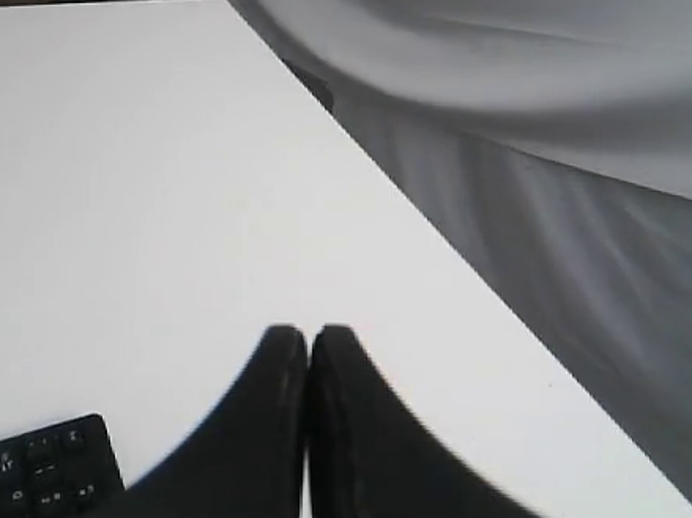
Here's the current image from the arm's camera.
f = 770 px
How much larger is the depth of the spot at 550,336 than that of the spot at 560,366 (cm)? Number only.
73.0
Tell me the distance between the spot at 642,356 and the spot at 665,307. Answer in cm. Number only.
9.6
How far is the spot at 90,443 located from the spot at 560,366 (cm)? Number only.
36.0
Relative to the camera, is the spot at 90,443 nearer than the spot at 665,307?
yes
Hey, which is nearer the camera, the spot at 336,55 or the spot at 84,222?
spot at 84,222
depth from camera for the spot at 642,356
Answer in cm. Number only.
121.8
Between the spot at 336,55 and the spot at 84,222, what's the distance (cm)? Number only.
109.2
